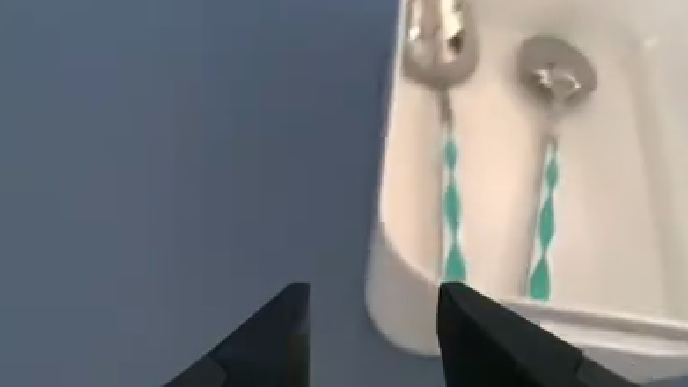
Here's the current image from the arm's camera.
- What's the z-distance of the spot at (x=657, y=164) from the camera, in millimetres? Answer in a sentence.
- In this image, the depth of the spot at (x=657, y=164) is roughly 267 mm.
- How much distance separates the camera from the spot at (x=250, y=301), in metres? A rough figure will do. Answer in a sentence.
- The estimated depth of the spot at (x=250, y=301) from the camera is 0.22 m.
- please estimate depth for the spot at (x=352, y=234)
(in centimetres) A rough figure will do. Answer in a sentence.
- From where the picture was taken, the spot at (x=352, y=234) is about 24 cm away.
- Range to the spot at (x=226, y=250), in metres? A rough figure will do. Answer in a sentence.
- The spot at (x=226, y=250) lies at roughly 0.23 m from the camera.
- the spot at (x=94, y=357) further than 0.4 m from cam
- no
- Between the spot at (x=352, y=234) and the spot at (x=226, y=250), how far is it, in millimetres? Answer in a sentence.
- A straight line from the spot at (x=226, y=250) to the spot at (x=352, y=234) would be 52 mm long.
